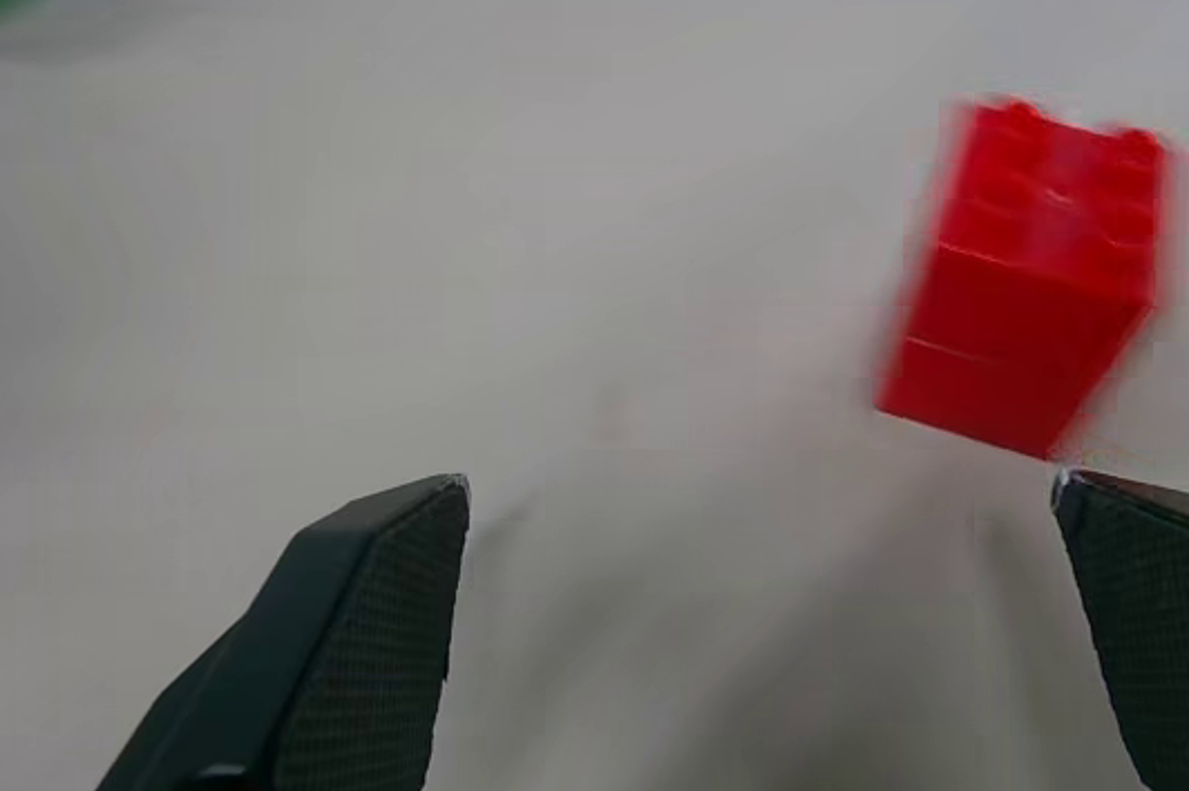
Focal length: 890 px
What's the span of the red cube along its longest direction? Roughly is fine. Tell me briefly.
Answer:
close to 5 centimeters
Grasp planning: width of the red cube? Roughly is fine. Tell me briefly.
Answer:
I'd say 3 centimeters.
